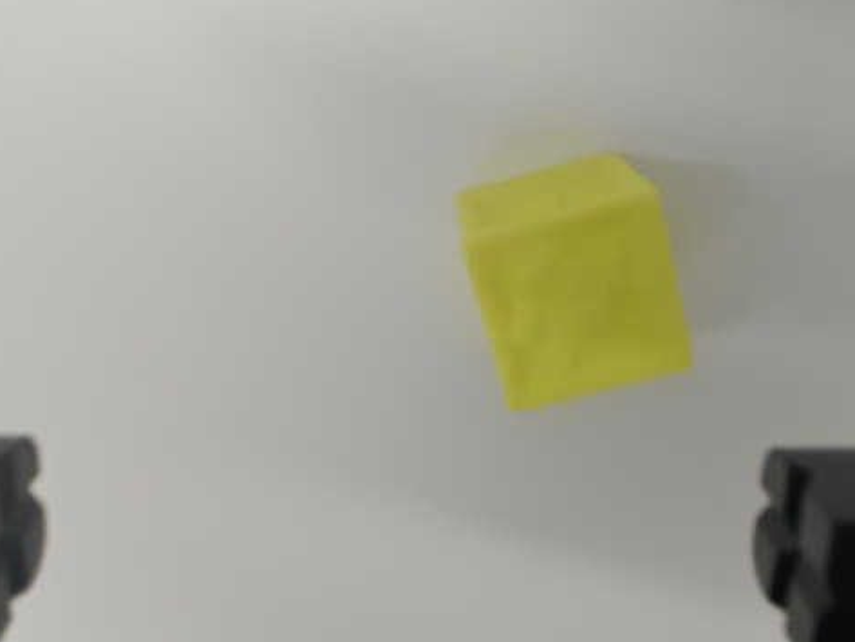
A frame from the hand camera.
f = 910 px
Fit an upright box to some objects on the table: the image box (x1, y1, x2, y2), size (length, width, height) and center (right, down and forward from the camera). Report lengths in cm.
1. yellow cube: [457, 156, 691, 409]; [5.9, 5.4, 4.9]; [4.2, -1.5, 27.9] cm

